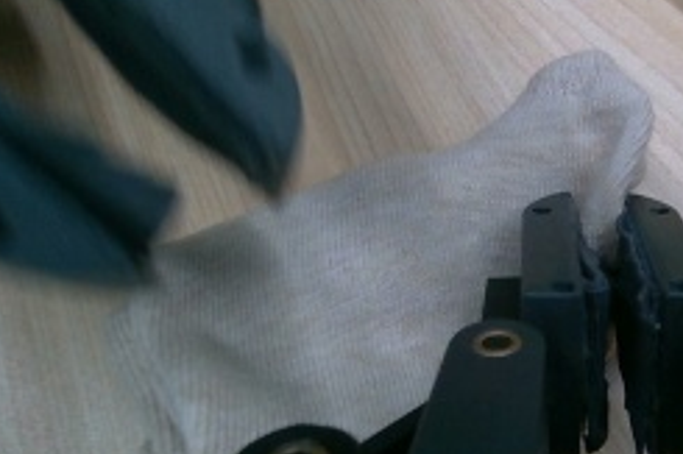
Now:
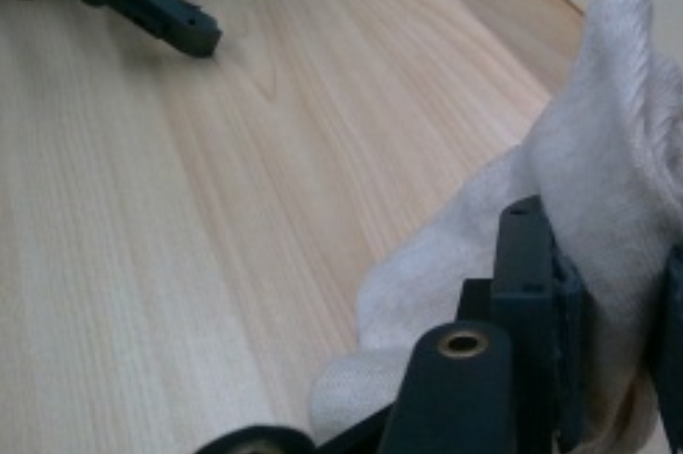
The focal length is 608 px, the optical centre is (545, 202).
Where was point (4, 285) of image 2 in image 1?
out of view
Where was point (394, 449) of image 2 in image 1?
on the gripper
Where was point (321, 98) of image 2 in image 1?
out of view
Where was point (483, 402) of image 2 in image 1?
on the gripper
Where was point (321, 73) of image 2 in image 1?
out of view
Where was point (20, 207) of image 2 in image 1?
out of view
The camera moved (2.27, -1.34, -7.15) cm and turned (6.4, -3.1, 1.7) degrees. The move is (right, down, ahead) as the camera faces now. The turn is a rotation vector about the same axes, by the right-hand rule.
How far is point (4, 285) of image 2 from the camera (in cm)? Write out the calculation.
In image 1: out of view, so can't triangulate
Depth by eye ≈ 21.2 cm
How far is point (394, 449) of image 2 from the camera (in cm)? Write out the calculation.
In image 1: it moves with the camera, so can't triangulate
Depth by eye ≈ 5.3 cm
